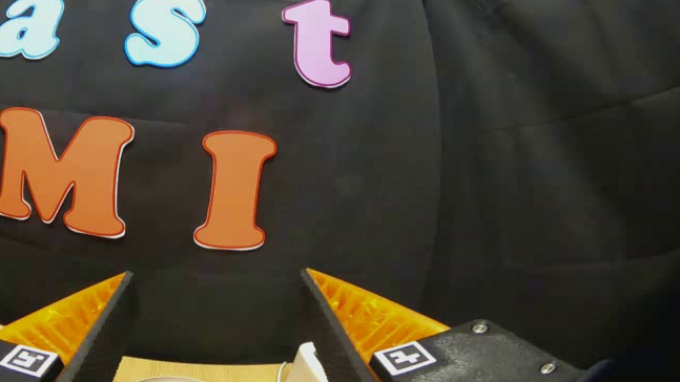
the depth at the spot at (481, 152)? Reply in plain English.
In camera coordinates, the spot at (481, 152) has a depth of 83.7 cm.
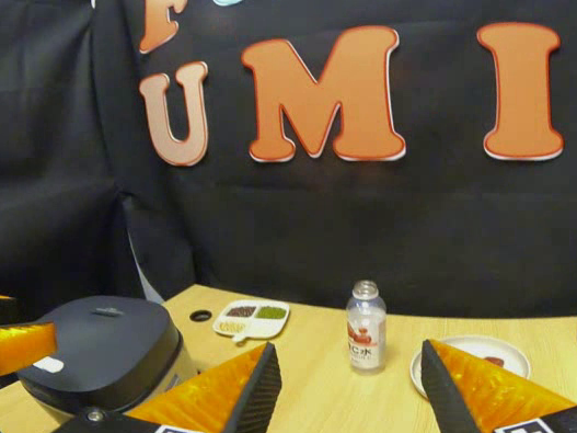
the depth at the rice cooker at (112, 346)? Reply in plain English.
In camera coordinates, the rice cooker at (112, 346) has a depth of 37.7 cm.
